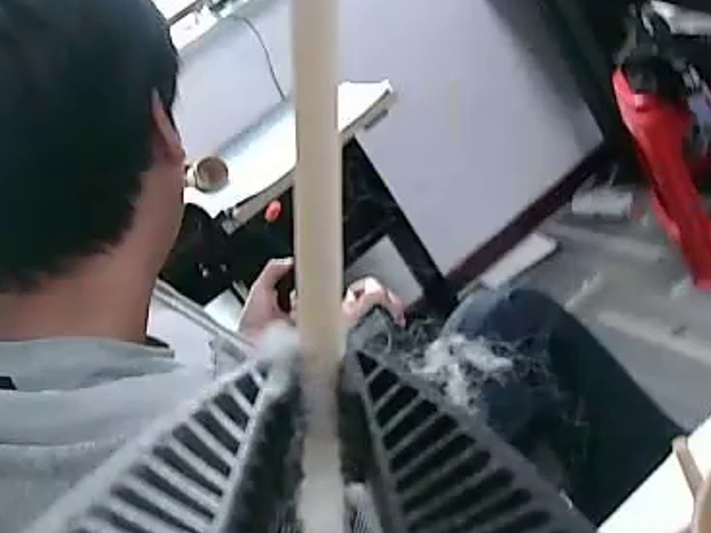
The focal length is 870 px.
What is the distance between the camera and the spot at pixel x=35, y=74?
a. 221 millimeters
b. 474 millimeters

b

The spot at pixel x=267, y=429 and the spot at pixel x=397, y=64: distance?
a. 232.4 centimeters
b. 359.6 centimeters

a

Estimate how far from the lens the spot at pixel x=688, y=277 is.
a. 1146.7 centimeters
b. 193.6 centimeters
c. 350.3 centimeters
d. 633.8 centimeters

b

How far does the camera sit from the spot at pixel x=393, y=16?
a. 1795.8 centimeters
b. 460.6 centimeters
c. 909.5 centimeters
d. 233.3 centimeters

d

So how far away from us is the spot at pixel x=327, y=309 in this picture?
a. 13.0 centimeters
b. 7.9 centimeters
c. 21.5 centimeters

a

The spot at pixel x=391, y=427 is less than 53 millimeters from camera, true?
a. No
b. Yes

a

